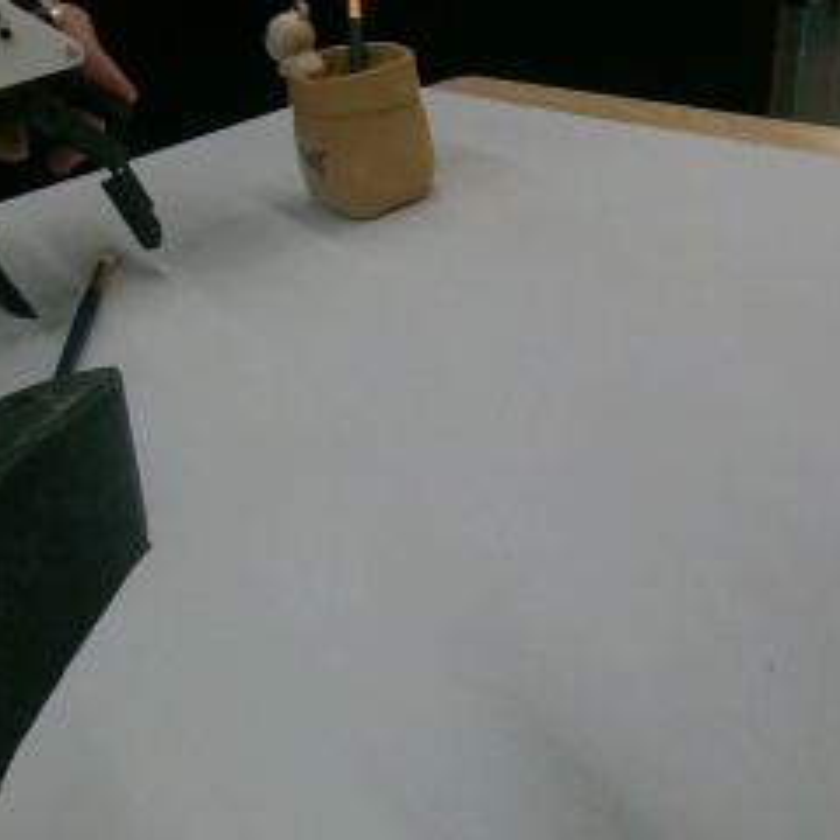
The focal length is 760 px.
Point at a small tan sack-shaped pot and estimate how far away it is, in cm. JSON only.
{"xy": [365, 148], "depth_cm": 40.2}
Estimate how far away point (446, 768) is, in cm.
16.7
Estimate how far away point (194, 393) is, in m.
0.307
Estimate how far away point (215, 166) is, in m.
0.553
